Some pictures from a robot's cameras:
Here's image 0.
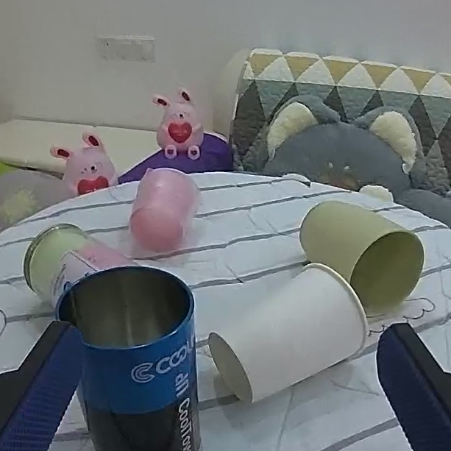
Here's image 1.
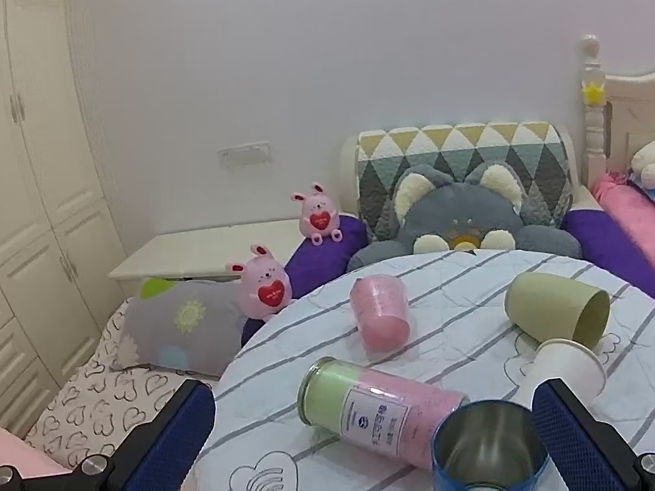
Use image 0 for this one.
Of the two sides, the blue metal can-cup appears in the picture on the left.
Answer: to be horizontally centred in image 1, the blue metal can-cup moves left.
